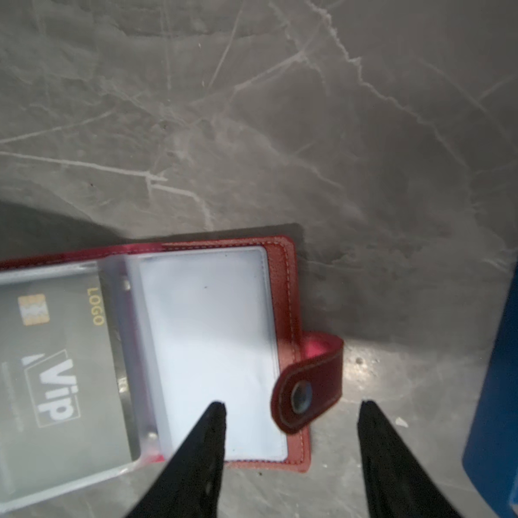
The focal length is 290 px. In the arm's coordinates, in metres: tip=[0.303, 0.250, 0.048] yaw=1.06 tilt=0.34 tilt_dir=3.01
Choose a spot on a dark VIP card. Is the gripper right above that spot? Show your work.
Dark VIP card: pixel (36, 371)
Spot straight below the gripper: (285, 418)
Error right in the picture ~ -0.099 m
Error up in the picture ~ 0.004 m
Picture right, in the arm's axes = (cos(yaw), sin(yaw)) = (cos(1.06), sin(1.06)) = (0.489, 0.872)
Picture up, in the arm's axes = (-sin(yaw), cos(yaw)) = (-0.872, 0.489)
Move = error right * picture right + error up * picture up = -0.099 * (0.489, 0.872) + 0.004 * (-0.872, 0.489) = (-0.052, -0.084) m
Goal = tip + move = (0.303, 0.250) + (-0.052, -0.084) = (0.251, 0.166) m
Distance to move = sqrt((-0.052)**2 + (-0.084)**2) = 0.099 m
Lined up (within 0.02 m)? 0.099 >= 0.02, so no
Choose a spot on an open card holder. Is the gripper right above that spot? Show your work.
Open card holder: pixel (206, 349)
Spot straight below the gripper: (285, 418)
Error right in the picture ~ -0.041 m
Error up in the picture ~ 0.003 m
Picture right, in the arm's axes = (cos(yaw), sin(yaw)) = (cos(1.06), sin(1.06)) = (0.489, 0.872)
Picture up, in the arm's axes = (-sin(yaw), cos(yaw)) = (-0.872, 0.489)
Move = error right * picture right + error up * picture up = -0.041 * (0.489, 0.872) + 0.003 * (-0.872, 0.489) = (-0.023, -0.034) m
Goal = tip + move = (0.303, 0.250) + (-0.023, -0.034) = (0.280, 0.216) m
Distance to move = sqrt((-0.023)**2 + (-0.034)**2) = 0.041 m
Lined up (within 0.02 m)? 0.041 >= 0.02, so no
